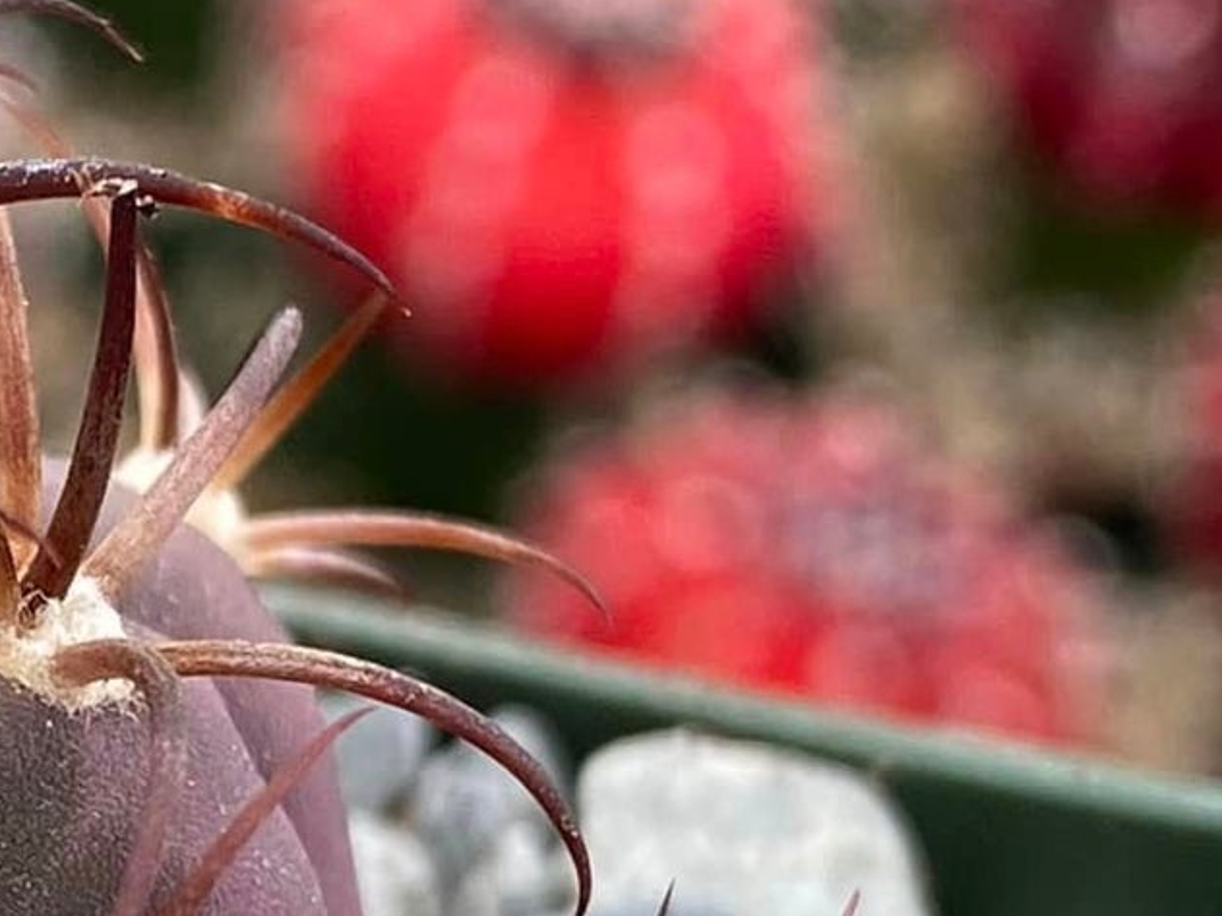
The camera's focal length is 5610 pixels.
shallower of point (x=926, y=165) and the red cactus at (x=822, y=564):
The red cactus at (x=822, y=564).
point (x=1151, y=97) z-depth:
32.4 cm.
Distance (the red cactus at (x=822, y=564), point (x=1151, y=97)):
4.9 cm.
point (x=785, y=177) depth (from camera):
31.7 cm.
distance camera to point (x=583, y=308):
31.4 cm.
